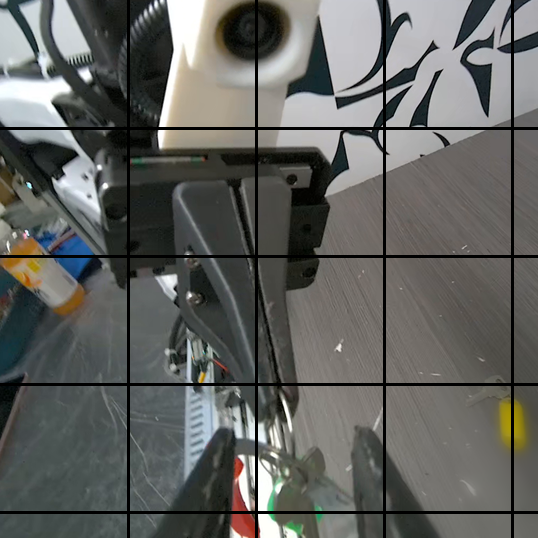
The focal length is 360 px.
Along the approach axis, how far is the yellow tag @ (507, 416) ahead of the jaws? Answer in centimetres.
20.0

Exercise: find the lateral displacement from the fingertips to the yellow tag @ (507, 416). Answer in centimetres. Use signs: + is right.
+23.1

